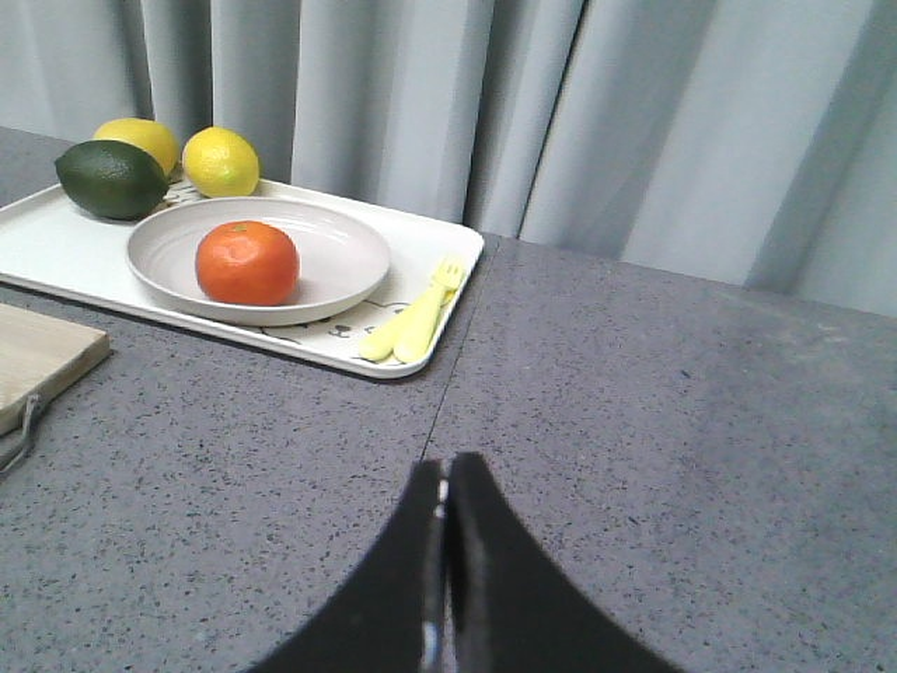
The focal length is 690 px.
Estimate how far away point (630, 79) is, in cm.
63.0
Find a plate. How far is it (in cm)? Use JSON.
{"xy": [344, 255], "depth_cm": 61.0}
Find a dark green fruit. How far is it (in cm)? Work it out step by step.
Position in the image: (114, 178)
Edges: (111, 140), (111, 218)
Span in pixels = 218 - 140 = 78 px
Real span: about 6.4 cm
Depth = focal length * real span / span in pixels = 690 * 6.4 / 78 = 56.6 cm
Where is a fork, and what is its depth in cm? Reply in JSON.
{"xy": [412, 344], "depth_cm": 48.4}
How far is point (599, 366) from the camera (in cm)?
51.8
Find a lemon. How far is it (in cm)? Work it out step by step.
Position in the image: (219, 160)
Edges: (221, 128), (221, 195)
Span in pixels = 195 - 128 = 67 px
Real span: about 6.4 cm
Depth = focal length * real span / span in pixels = 690 * 6.4 / 67 = 65.9 cm
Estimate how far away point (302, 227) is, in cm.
63.5
